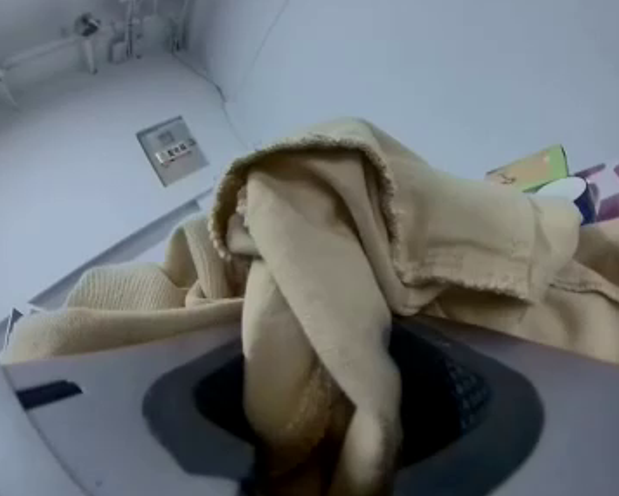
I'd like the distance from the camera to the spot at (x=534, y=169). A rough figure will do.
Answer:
From the lens, the spot at (x=534, y=169) is about 1 foot away.
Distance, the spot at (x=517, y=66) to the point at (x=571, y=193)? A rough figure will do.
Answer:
From the spot at (x=517, y=66) to the point at (x=571, y=193) it is 3 feet.
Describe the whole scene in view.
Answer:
A large piece of fabric with frayed edges is bunched up in the middle of the view, with part of it hanging down over a dark opening in a grey surface. Behind it are plain pale walls, with a small panel on the left and pipes near the ceiling. A few colourful items are partly visible at the right.
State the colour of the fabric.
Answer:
The fabric is beige.
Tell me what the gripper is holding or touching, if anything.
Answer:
A piece of fabric, it appears
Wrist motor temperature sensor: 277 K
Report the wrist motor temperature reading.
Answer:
277 K
